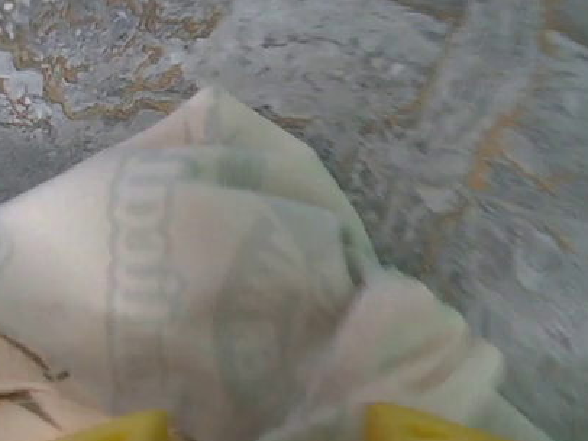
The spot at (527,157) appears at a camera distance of 12.5 centimeters.
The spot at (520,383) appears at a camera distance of 13.1 centimeters.
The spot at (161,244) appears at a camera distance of 9.4 centimeters.
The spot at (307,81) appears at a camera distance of 12.4 centimeters.
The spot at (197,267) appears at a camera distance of 9.4 centimeters.
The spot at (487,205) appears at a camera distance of 12.6 centimeters.
